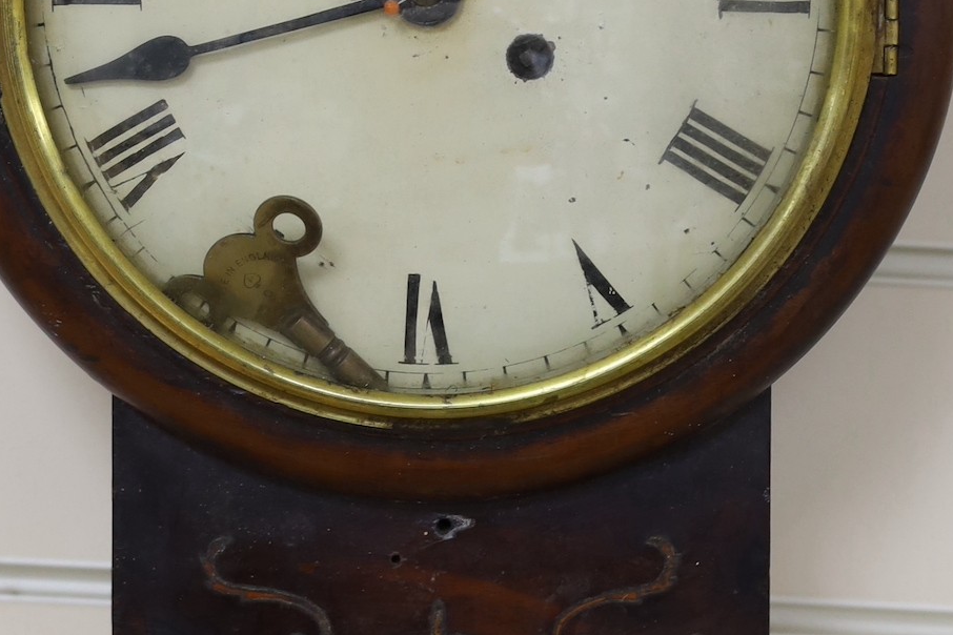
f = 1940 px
Measured end to end, the brass clock key at (271, 288) is approximately 5.5 cm.
The brass clock key at (271, 288) is roughly 3.5 cm across.
Measured from the camera, the drop trunk base is 50.3 cm away.
